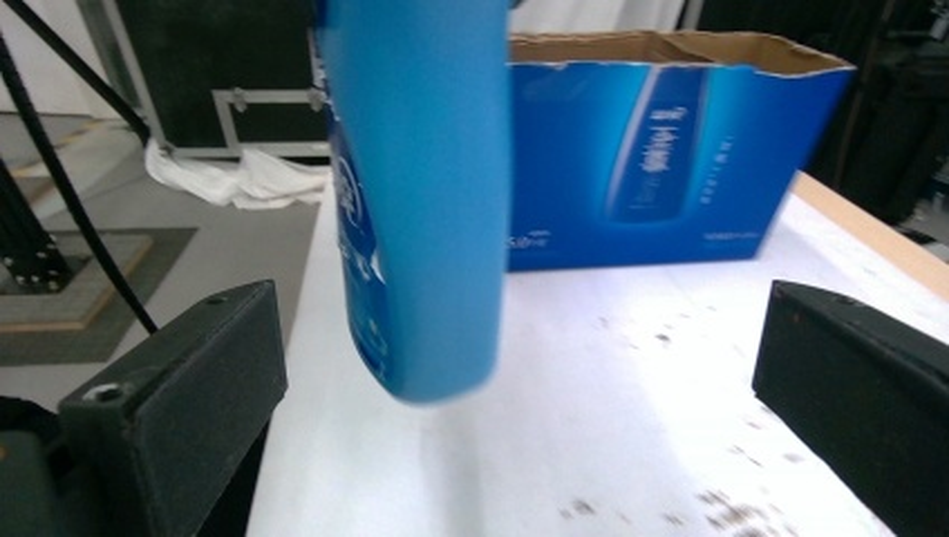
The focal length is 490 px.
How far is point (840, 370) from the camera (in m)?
0.07
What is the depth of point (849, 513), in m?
0.24
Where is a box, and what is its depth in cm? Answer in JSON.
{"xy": [670, 119], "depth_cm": 33.1}
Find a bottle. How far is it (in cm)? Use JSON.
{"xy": [412, 52], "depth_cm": 9.7}
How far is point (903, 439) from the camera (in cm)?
6.4
